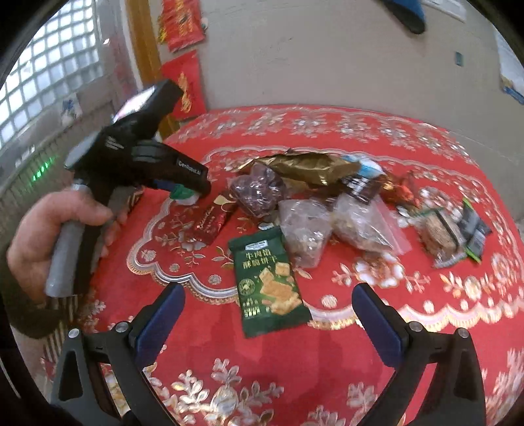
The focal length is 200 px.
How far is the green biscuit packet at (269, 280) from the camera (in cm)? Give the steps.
Actual span ≈ 4.8 cm
Endpoints: (237, 290), (293, 274)
Apparent span = sqrt((293 - 237)^2 + (290 - 274)^2) = 58 px
Distance from the camera = focal length * actual span / apparent span = 200 * 4.8 / 58 = 16.6 cm
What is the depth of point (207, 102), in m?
0.60
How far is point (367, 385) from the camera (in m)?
0.10
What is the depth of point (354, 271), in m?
0.17
